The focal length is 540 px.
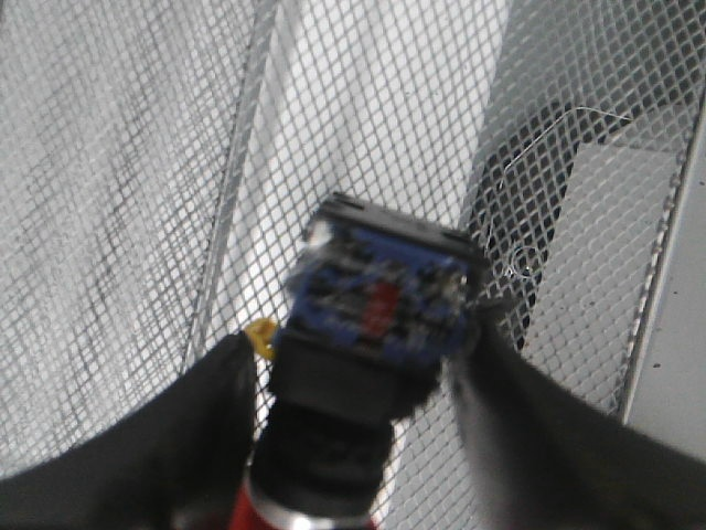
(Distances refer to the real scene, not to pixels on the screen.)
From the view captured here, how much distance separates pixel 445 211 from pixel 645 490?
0.168m

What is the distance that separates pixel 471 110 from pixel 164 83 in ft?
0.411

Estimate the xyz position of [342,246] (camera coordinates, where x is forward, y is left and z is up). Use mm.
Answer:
(101, 2, -1)

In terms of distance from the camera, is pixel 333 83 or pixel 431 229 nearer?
pixel 431 229

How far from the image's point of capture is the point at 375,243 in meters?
0.101

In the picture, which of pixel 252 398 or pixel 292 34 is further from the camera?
pixel 292 34

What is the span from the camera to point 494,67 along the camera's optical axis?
0.731 feet

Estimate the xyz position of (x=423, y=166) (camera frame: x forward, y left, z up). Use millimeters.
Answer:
(225, -29, 31)

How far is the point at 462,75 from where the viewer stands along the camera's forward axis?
8.76 inches

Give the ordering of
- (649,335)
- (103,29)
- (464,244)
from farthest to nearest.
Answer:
(649,335) → (103,29) → (464,244)

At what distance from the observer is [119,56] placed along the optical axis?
0.216m

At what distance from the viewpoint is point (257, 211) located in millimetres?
225

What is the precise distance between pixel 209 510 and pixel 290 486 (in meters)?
0.015

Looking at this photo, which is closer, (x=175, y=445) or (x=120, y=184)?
(x=175, y=445)

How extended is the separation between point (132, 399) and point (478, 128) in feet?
0.606

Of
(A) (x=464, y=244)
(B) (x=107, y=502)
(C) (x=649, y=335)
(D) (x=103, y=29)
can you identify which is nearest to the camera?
(B) (x=107, y=502)

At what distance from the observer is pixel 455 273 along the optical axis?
0.101 m

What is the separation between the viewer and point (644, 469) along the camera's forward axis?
0.226 ft

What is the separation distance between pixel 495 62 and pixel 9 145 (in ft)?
0.645

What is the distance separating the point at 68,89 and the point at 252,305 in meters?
0.112

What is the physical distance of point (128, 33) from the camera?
21.4 centimetres

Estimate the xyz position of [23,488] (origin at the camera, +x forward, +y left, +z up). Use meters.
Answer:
(0.063, 0.038, -0.029)

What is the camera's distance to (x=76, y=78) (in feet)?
0.708
